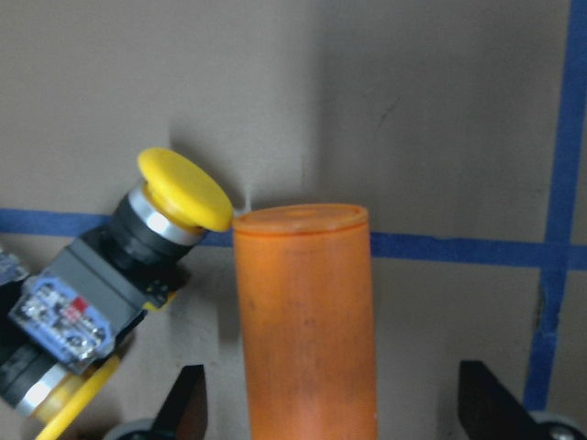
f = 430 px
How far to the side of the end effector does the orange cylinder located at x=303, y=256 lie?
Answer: Should be 0.010m to the left.
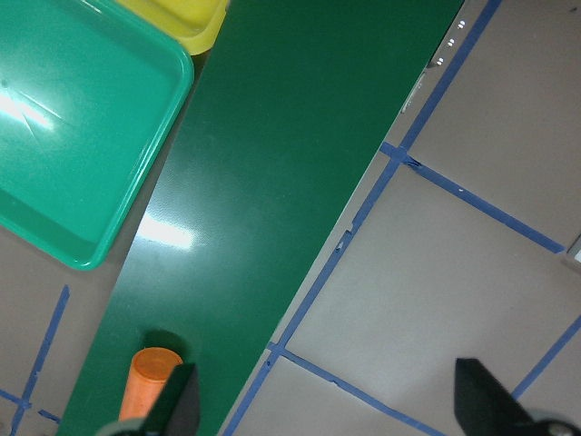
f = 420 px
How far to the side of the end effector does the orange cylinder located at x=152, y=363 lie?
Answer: Should be 0.140m to the left.
